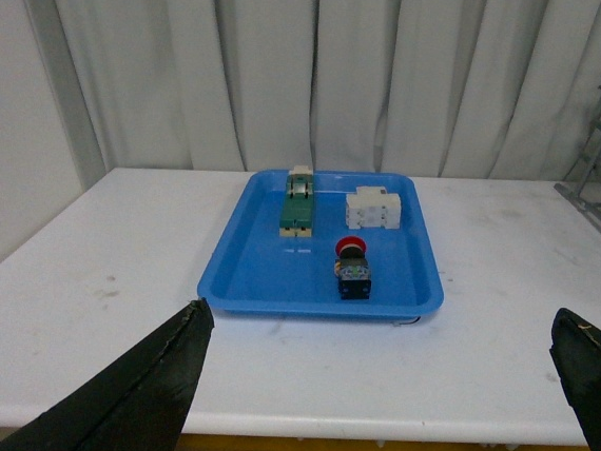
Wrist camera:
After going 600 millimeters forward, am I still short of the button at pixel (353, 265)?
No.
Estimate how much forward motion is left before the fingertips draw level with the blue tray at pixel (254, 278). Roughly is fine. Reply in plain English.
328 millimeters more.
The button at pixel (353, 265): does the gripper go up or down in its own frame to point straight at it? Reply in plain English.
In the end effector's frame, the vertical direction toward the button at pixel (353, 265) is down.
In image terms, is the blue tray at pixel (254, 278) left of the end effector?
Yes.
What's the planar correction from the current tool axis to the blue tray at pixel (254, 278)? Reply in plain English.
Go 109 millimeters to the left and 253 millimeters down.
